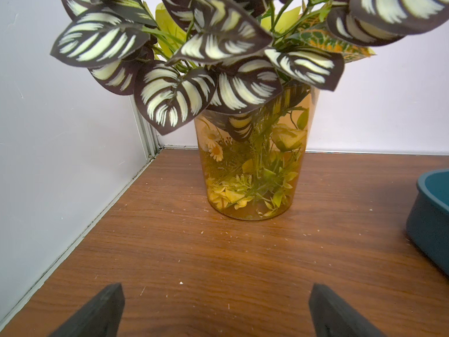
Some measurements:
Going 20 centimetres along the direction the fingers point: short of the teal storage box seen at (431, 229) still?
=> no
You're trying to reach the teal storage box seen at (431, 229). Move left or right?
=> right
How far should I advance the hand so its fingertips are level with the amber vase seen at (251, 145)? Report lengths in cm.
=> 15.9 centimetres
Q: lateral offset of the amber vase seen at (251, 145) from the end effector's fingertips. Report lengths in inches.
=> 1.8 inches right
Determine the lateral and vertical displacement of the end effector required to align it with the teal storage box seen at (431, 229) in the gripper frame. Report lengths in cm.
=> 22.8 centimetres right; 4.8 centimetres down
